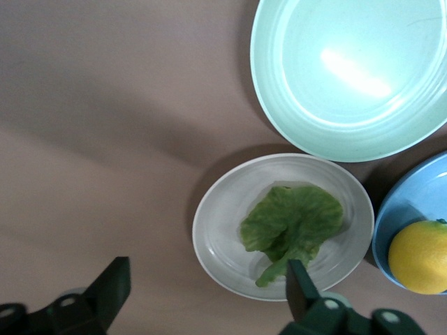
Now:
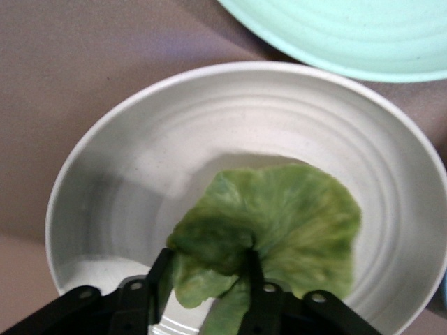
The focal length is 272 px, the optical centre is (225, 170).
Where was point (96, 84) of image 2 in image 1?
[220, 152]
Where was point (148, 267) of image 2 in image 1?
[230, 235]
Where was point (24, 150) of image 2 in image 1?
[181, 178]
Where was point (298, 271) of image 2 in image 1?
[304, 237]
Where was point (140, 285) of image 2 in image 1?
on the gripper
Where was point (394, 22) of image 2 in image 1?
[347, 134]
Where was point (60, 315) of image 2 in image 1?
on the gripper
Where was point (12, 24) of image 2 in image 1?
[190, 129]
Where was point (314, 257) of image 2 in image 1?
[312, 230]
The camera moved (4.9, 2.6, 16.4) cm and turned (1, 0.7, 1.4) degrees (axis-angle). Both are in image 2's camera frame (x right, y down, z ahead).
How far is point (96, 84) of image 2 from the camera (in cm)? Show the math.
Same point in image 1: (220, 152)
Lens distortion: small
With the camera's turn undone = (220, 152) rotated by (-1, -0.7, -1.4) degrees = (216, 157)
Shift in x = 216 - 96 = 120 px
Pixels from centre = 216 - 225 = -9 px
Depth = (focal length * move right - pixels from centre * move ahead) / shift = (272 * 4.9 - (-9) * 16.4) / 120 = (1332.8 - (-147.6)) / 120 = 1480.4 / 120 = 12.3 cm
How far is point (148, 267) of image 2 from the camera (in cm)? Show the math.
Same point in image 1: (230, 235)
Lens distortion: small
With the camera's turn undone = (230, 235) rotated by (-1, -0.7, -1.4) degrees = (228, 240)
Shift in x = 228 - 148 = 80 px
Pixels from centre = 228 - 225 = 3 px
Depth = (focal length * move right - pixels from centre * move ahead) / shift = (272 * 4.9 - 3 * 16.4) / 80 = (1332.8 - 49.2) / 80 = 1283.6 / 80 = 16.0 cm
